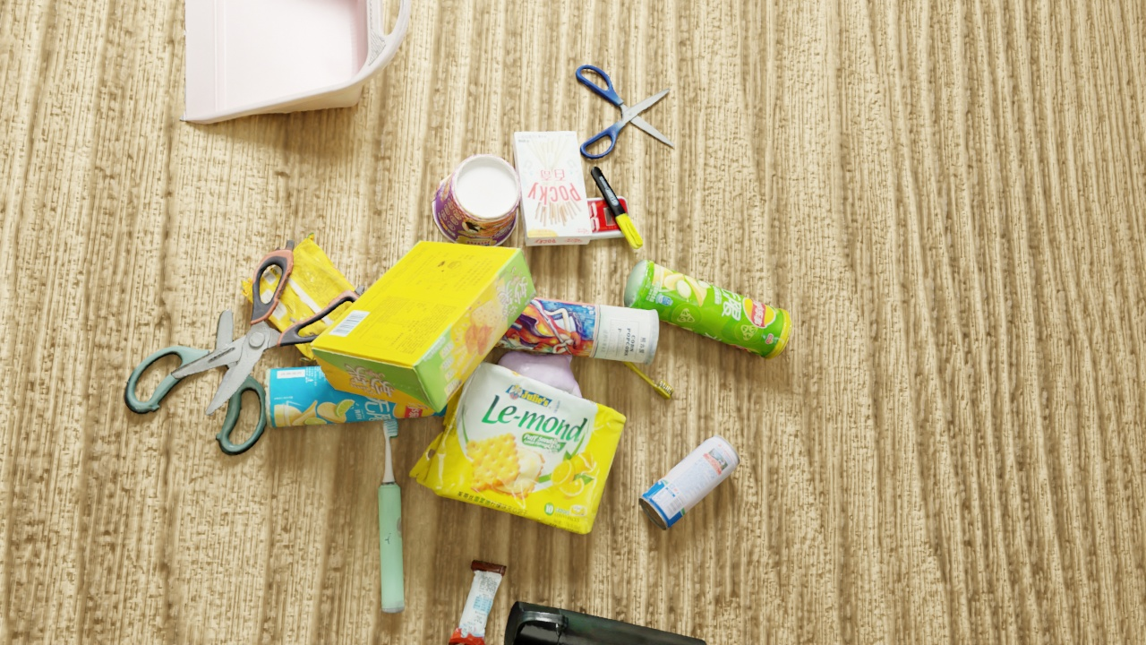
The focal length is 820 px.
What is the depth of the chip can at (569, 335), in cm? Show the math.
Opposite edges: (510, 325), (657, 340)
Actual size across the view ~ 18.5 cm
Apparent size = sqrt((657 - 510)**2 + (340 - 325)**2) = 148 px
Depth = focal length * actual size / apparent size = 820 * 18.5 / 148 = 102.5 cm
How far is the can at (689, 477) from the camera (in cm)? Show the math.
Opposite edges: (649, 517), (732, 445)
Actual size across the view ~ 14.1 cm
Apparent size = sqrt((732 - 649)**2 + (517 - 445)**2) = 110 px
Depth = focal length * actual size / apparent size = 820 * 14.1 / 110 = 105.1 cm
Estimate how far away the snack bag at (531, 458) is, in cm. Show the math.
Opposite edges: (427, 447), (599, 506)
Actual size across the view ~ 21.6 cm
Apparent size = sqrt((599 - 427)**2 + (506 - 447)**2) = 182 px
Depth = focal length * actual size / apparent size = 820 * 21.6 / 182 = 97.3 cm
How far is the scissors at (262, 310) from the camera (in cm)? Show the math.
Opposite edges: (210, 414), (345, 287)
Actual size across the view ~ 20.8 cm
Apparent size = sqrt((345 - 210)**2 + (414 - 287)**2) = 185 px
Depth = focal length * actual size / apparent size = 820 * 20.8 / 185 = 92.2 cm
